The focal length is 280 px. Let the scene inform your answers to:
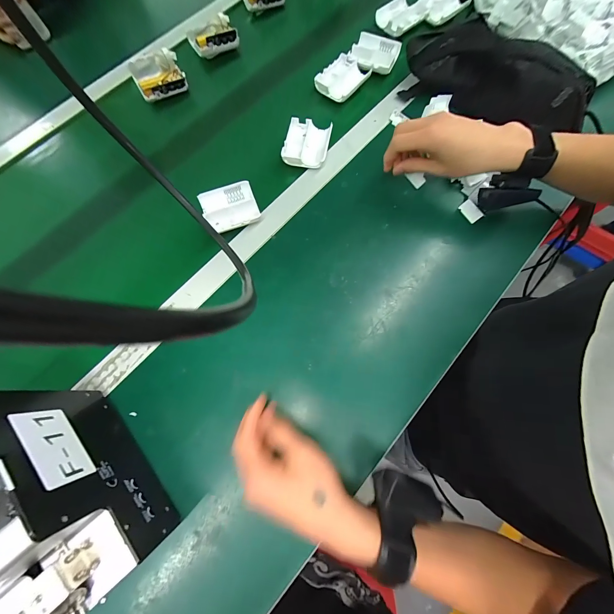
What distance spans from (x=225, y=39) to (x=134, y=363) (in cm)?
57.8

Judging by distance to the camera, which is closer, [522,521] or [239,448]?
[239,448]

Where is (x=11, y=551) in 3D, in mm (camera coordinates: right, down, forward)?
(-192, 159, 181)

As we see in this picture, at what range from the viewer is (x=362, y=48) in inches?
18.64

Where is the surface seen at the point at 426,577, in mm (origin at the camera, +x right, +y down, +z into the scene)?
(106, 239, 246)

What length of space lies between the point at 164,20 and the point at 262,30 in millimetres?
387

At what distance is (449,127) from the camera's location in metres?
0.32

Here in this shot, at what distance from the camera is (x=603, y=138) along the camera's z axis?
13.05 inches

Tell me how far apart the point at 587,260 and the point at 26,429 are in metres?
1.49

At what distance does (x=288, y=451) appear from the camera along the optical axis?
0.27 meters

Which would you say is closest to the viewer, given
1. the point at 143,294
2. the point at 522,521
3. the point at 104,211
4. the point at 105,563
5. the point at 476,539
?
the point at 105,563

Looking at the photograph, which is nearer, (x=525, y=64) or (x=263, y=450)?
(x=263, y=450)

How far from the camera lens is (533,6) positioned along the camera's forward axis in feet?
1.47

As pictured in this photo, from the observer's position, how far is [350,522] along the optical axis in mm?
240

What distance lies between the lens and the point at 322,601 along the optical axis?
0.40m

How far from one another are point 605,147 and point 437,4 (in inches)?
16.51

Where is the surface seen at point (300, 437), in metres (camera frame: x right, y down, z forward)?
(-0.007, 0.132, 0.281)

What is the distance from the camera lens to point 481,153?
0.33 m

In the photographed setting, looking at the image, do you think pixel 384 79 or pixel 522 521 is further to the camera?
pixel 384 79

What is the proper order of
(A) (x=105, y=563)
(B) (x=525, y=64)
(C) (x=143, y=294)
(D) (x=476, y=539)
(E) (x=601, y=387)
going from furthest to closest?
1. (C) (x=143, y=294)
2. (B) (x=525, y=64)
3. (D) (x=476, y=539)
4. (A) (x=105, y=563)
5. (E) (x=601, y=387)

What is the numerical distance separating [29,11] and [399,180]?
772 mm

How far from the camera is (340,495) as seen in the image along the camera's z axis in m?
0.25

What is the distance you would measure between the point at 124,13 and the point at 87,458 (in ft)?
3.53
